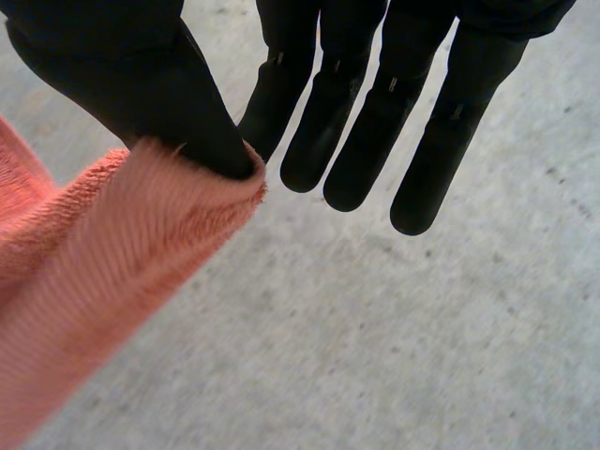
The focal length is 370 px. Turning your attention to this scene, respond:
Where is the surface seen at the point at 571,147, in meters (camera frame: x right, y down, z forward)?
(0.466, -0.126, 0.621)

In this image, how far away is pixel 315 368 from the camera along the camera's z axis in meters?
0.513

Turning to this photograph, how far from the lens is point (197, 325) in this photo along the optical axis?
0.523 meters

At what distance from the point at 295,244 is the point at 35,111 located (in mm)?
514

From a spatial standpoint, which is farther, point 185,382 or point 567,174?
point 567,174

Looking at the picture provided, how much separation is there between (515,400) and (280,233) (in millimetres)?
405

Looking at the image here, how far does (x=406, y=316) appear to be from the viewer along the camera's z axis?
0.536 meters

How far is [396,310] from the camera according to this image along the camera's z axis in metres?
0.538

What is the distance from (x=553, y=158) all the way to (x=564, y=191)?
0.059 m

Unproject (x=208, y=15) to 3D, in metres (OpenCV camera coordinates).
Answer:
(-0.164, -0.384, 0.682)

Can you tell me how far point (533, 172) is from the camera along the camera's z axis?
605 mm

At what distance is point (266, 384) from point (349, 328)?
0.138 metres

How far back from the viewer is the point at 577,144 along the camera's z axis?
0.623 meters

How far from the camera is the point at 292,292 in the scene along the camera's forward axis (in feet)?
1.772

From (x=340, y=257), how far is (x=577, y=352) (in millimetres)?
366

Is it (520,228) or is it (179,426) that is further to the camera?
(520,228)

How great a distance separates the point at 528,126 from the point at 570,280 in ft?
0.871

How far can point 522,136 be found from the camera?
624mm

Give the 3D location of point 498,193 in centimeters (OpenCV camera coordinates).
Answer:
(32.6, -4.6, 59.4)

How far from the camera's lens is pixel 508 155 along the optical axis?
61.3 cm

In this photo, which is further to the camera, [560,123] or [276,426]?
[560,123]
